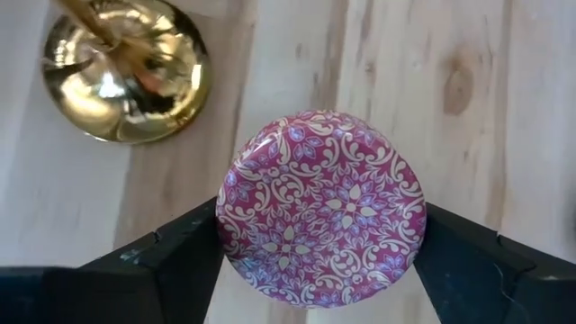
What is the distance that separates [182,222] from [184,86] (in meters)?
0.065

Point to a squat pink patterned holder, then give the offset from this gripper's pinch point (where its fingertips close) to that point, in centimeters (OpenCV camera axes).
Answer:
(319, 209), offset (-0.2, -0.7, -2.7)

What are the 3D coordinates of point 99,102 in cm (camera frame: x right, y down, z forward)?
(-7.5, -2.5, 11.4)

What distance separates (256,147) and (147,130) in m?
0.064

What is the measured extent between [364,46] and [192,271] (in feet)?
0.414

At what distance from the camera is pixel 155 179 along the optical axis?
122mm

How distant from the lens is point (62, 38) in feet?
0.385

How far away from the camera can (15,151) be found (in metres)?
0.115

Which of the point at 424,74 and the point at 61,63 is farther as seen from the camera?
the point at 424,74

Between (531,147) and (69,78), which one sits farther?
(531,147)

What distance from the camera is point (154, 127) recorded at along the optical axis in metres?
0.119

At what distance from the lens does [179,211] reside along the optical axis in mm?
123

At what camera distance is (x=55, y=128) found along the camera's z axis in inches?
4.63

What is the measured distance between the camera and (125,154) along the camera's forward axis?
0.397 ft

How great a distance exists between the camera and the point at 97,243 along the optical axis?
117 mm

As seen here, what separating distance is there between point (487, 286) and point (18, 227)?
0.158 meters

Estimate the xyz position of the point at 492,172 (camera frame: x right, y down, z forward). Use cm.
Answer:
(10.4, 0.4, 14.9)

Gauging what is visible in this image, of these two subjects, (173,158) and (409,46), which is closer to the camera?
(173,158)
